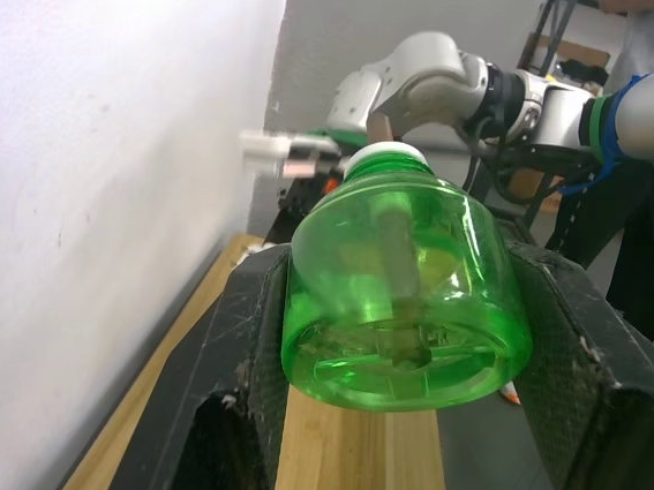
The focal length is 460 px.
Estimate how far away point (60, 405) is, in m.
0.32
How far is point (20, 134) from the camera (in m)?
0.22
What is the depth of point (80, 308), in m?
0.31
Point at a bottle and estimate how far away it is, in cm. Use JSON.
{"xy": [406, 317], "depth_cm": 6.8}
